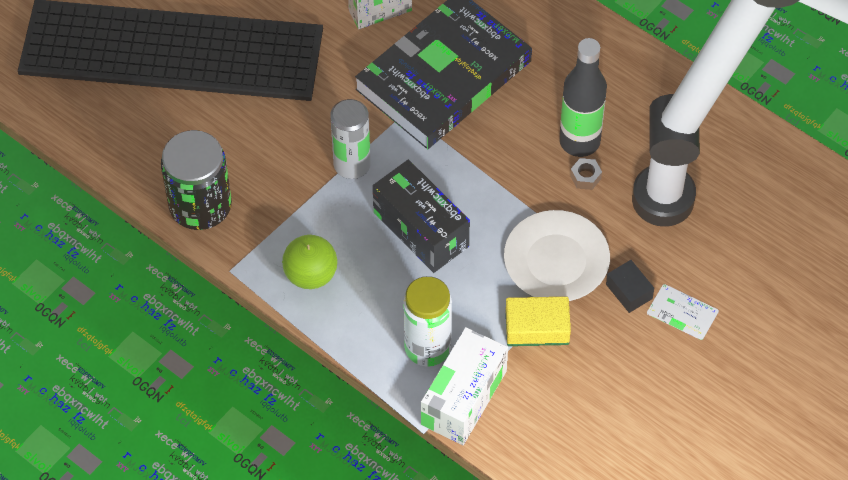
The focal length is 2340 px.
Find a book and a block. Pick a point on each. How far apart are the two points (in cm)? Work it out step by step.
Book: at (443, 70), depth ≈ 339.6 cm
Block: at (630, 286), depth ≈ 321.8 cm
Difference in the image plane ≈ 40.2 cm
Depth difference = 339.6 − 321.8 = 17.8 cm
Distance = √(difference in the image plane² + depth difference²) = √(40.2² + 17.8²) = 44.0 cm
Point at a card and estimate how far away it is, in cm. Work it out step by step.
Position in the image: (682, 312)
Opposite edges: (655, 298), (710, 325)
Size in pixels = √((710 − 655)² + (325 − 298)²) = 61 px
Actual size ≈ 8.4 cm
Distance = focal length × actual size ÷ size in pixels = 2340 × 8.4 ÷ 61 = 322.2 cm
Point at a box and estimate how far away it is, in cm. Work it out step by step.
Position in the image: (464, 386)
Opposite edges: (436, 432), (491, 339)
Size in pixels = √((491 − 436)² + (432 − 339)²) = 108 px
Actual size ≈ 14.4 cm
Distance = focal length × actual size ÷ size in pixels = 2340 × 14.4 ÷ 108 = 312.0 cm
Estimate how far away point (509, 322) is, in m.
3.179
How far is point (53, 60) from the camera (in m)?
3.430
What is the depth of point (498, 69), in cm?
339.6
